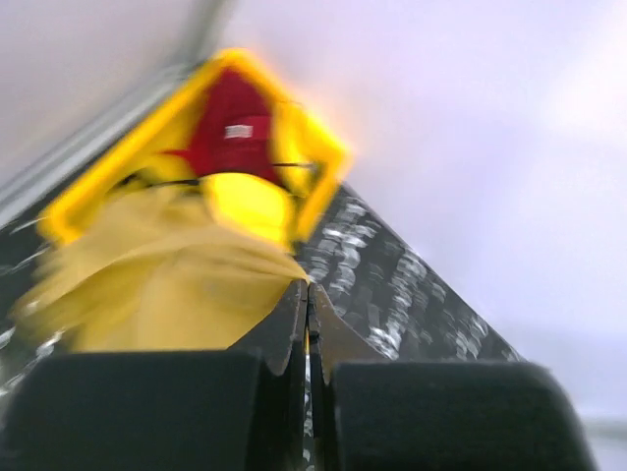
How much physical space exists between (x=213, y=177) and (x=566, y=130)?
0.437 m

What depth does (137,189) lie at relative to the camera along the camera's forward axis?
0.480 meters

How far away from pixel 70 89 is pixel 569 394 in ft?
3.671

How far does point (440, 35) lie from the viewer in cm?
44.7

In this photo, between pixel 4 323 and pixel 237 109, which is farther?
pixel 237 109

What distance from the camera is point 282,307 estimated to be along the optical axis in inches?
4.38

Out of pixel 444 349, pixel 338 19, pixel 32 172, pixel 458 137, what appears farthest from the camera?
pixel 444 349

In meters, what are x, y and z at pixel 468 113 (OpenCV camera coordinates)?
(0.203, -0.160, 0.501)

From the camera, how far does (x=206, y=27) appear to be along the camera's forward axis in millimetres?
549

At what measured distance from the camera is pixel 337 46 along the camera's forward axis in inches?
20.29

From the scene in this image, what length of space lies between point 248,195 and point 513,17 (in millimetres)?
365

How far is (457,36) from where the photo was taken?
44.0 centimetres

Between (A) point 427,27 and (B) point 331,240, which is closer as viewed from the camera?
(A) point 427,27

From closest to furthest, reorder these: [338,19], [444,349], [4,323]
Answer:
1. [4,323]
2. [338,19]
3. [444,349]

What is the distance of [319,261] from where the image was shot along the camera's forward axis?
0.623m

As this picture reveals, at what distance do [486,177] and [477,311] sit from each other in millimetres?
364

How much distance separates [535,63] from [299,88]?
320mm

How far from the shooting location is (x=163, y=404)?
3.1 cm

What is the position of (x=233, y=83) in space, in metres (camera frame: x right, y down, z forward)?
(-0.104, -0.198, 0.499)

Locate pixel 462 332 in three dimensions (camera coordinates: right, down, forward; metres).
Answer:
(0.299, 0.196, 0.764)

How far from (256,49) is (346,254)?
0.353 metres

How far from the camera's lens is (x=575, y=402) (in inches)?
35.54

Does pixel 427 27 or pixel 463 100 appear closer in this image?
pixel 427 27
